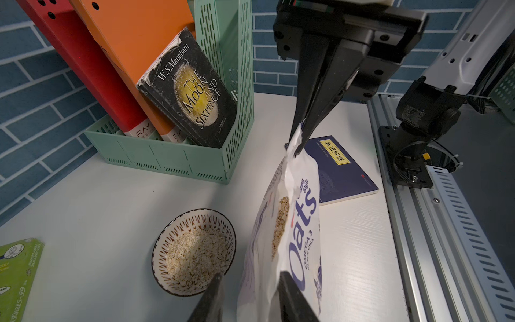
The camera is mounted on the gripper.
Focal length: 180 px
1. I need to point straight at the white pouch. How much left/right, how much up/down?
0.012 meters to the right; 0.017 meters up
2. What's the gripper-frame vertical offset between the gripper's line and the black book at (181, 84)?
0.074 meters up
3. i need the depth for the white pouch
Roughly 0.087 meters
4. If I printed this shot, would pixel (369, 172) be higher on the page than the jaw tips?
Yes
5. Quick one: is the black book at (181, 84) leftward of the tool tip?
Yes
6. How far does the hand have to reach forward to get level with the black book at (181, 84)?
Roughly 0.281 meters
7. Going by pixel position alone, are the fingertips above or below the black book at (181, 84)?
Below
